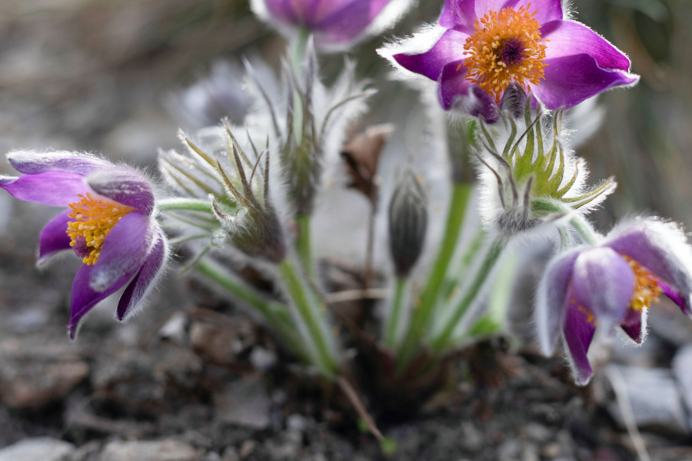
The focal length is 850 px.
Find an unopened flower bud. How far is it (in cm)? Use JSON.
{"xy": [407, 222], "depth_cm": 20.5}
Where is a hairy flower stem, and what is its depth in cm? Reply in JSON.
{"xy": [435, 276], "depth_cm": 20.9}
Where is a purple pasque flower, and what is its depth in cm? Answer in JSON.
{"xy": [511, 35], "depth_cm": 17.0}
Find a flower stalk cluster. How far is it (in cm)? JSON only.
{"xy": [302, 155], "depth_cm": 18.8}
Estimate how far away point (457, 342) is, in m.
0.214
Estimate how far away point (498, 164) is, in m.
0.171
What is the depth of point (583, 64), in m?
0.173
